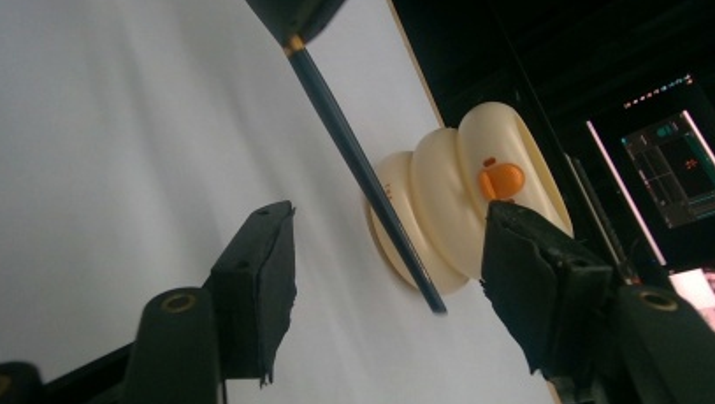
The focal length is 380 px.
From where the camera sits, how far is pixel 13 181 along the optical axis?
0.102 metres

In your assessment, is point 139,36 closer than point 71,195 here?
No

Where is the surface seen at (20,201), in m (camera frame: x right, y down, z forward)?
(-0.090, 0.000, 0.101)

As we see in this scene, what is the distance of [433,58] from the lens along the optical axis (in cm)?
150.9

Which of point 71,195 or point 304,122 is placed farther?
point 304,122

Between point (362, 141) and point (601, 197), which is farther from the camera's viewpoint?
point (601, 197)

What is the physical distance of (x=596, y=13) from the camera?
1.296 m

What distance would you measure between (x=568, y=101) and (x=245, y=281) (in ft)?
7.039

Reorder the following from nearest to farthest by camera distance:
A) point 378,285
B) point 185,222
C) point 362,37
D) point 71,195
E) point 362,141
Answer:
point 71,195, point 185,222, point 378,285, point 362,141, point 362,37

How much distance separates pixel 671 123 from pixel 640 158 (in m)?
0.156

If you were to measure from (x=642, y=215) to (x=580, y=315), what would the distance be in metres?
1.693

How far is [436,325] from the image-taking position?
0.261m

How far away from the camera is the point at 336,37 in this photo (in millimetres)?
316

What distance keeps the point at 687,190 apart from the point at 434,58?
1030 mm

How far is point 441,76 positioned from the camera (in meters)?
1.519

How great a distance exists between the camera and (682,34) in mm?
1642

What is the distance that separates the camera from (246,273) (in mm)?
66

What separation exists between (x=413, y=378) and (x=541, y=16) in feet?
4.956

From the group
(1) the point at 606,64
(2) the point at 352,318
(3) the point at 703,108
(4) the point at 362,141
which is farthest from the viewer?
(1) the point at 606,64

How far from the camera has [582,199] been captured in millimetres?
1040

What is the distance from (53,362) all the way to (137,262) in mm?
34

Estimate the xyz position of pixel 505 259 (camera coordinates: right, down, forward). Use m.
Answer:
(0.033, 0.013, 0.085)

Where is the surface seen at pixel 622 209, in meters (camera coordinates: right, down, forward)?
(1.010, 0.030, 1.448)
